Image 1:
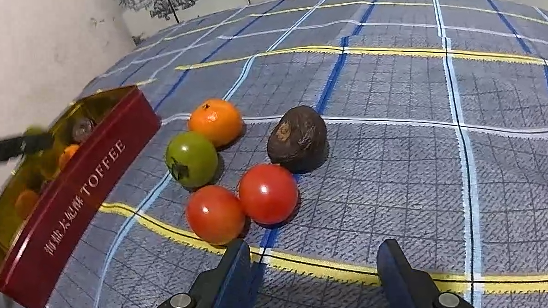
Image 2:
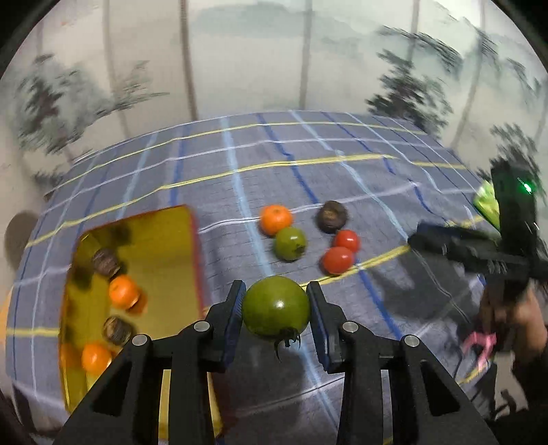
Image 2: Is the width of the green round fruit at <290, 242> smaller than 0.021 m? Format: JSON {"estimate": false}
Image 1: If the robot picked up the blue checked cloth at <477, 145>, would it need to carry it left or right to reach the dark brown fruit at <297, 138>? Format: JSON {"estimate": "left"}
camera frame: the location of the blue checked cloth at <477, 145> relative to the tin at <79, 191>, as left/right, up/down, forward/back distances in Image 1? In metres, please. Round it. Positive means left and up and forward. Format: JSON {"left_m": -0.29, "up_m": 0.03, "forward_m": -0.02}
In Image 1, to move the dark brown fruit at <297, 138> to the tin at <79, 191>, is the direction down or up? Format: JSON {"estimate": "down"}
